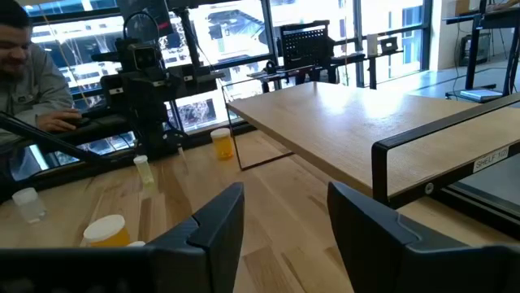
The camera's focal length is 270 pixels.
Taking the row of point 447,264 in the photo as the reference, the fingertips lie above it.
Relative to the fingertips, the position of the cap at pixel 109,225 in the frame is lower.
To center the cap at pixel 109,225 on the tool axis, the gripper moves 207mm left and 151mm down.
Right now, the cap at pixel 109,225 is 312mm from the gripper tips.
